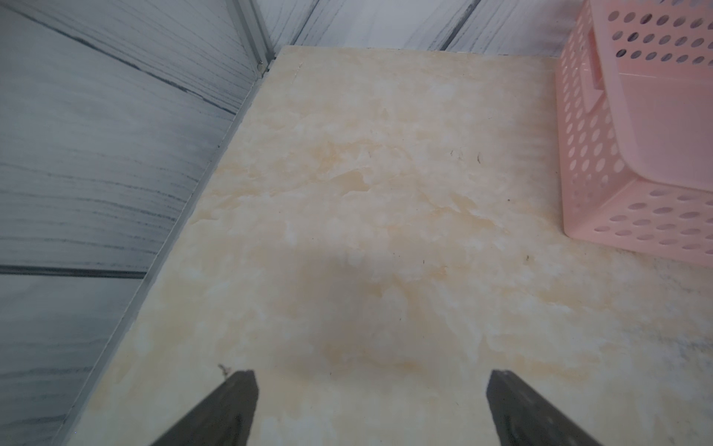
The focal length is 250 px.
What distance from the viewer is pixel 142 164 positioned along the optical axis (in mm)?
265

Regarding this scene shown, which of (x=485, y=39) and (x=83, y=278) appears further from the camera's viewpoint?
(x=485, y=39)

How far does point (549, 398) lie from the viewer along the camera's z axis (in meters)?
0.16

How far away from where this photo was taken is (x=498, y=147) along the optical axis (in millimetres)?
261

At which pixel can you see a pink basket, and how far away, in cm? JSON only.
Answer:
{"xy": [633, 227], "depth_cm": 17.8}

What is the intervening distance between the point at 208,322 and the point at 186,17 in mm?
321

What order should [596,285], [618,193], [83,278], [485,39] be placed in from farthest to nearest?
[485,39]
[83,278]
[596,285]
[618,193]

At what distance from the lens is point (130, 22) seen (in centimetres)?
23.9

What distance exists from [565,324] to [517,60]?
12.21 inches

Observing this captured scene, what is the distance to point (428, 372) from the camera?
173 mm

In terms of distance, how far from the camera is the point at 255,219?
9.41 inches

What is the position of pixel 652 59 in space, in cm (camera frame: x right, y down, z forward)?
(32.4, -18.0, 27.8)

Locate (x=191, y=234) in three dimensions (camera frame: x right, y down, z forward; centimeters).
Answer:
(-16.0, 0.3, 23.4)

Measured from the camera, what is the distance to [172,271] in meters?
0.22

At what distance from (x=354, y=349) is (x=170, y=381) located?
0.13 meters

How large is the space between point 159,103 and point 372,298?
304mm

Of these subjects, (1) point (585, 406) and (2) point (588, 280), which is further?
(2) point (588, 280)

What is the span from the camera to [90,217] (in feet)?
0.75
